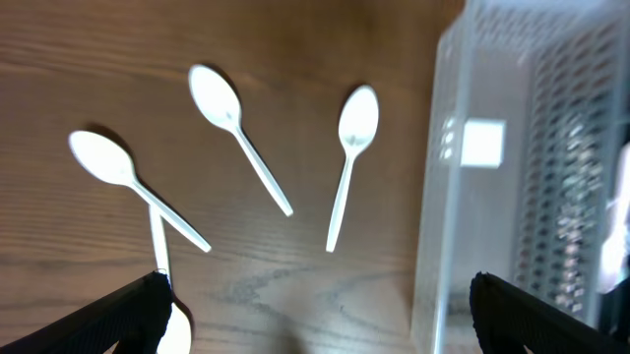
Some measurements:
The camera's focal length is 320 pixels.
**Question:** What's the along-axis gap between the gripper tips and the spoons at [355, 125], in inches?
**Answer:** 9.4 inches

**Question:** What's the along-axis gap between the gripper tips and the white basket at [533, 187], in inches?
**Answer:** 8.5 inches

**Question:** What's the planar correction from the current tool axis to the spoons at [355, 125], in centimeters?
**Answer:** 3.8 centimeters to the right, then 2.2 centimeters down

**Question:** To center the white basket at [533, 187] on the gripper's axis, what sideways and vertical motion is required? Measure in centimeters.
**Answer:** 21.9 centimeters to the right, then 7.9 centimeters down

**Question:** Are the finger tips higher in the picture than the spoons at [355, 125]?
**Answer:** no

